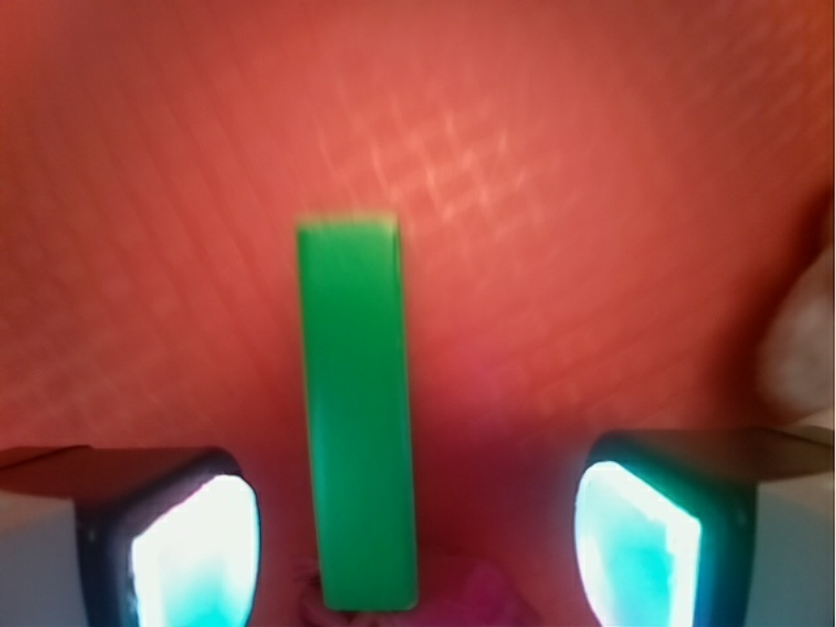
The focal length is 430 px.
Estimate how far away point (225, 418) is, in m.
0.096
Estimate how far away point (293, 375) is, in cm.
9.5
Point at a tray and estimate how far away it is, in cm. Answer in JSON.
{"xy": [589, 197], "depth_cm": 9.4}
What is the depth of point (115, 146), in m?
0.091
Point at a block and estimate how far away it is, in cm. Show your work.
Position in the image: (355, 418)
Opposite edges: (307, 418), (409, 412)
Span in pixels = sqrt((409 - 307)**2 + (418 - 412)**2) = 102 px
True span ~ 1.9 cm
Depth = focal length * true span / span in pixels = 430 * 1.9 / 102 = 8.0 cm
